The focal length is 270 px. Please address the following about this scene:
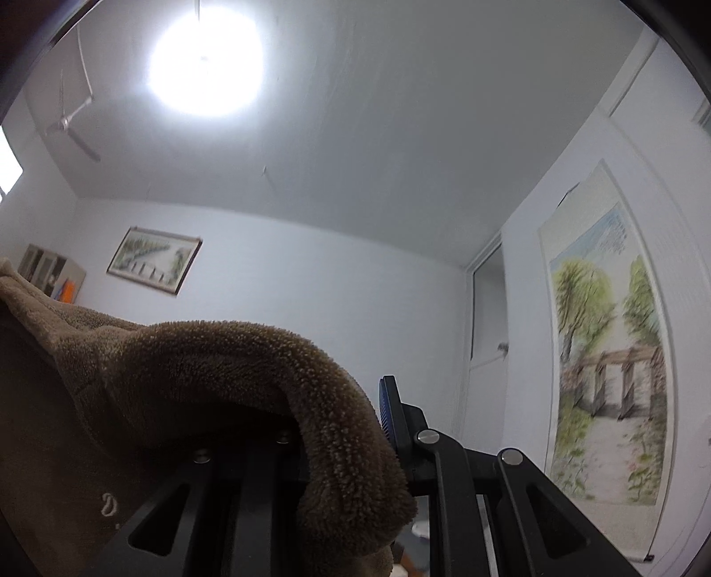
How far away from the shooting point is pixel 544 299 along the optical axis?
4.745 feet

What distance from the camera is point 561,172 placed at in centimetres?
130.4

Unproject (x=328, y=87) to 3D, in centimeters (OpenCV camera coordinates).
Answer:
(-19.8, -141.6, 129.3)

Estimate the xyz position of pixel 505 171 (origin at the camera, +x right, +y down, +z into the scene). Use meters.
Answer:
(1.079, -1.043, 1.630)

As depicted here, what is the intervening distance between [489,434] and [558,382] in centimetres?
78.4

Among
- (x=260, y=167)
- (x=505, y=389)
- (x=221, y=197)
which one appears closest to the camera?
(x=505, y=389)

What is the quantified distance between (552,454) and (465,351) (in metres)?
1.562

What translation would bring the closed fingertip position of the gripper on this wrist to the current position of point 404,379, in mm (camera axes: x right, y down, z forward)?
(390, 549, 2210)

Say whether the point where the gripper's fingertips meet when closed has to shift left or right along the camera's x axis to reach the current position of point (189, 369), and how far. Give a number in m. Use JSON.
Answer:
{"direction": "left", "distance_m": 0.049}

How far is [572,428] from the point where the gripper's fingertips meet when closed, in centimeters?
141.7

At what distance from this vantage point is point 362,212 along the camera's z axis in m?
2.439

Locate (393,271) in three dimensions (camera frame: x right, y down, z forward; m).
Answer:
(0.335, -0.416, 2.742)

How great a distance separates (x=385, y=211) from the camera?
237.8cm

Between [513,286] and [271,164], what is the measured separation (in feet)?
7.196

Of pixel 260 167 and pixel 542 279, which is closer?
pixel 542 279

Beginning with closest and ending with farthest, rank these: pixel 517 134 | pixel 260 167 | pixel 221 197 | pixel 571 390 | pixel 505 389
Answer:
pixel 571 390, pixel 517 134, pixel 505 389, pixel 260 167, pixel 221 197

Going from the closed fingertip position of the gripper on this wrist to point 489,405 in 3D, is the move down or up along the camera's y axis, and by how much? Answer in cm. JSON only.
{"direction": "down", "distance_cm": 67.9}

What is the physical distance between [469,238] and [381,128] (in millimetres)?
1385

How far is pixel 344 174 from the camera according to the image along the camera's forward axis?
2031mm

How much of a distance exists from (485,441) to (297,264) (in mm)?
2250

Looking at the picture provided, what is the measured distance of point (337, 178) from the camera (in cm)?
208.2

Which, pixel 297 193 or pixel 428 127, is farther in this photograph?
pixel 297 193

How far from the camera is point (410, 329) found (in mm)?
2532

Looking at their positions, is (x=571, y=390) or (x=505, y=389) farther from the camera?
(x=505, y=389)

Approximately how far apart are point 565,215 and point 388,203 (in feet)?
4.820

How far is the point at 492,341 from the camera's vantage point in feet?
7.087

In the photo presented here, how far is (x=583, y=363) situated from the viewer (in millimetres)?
1008
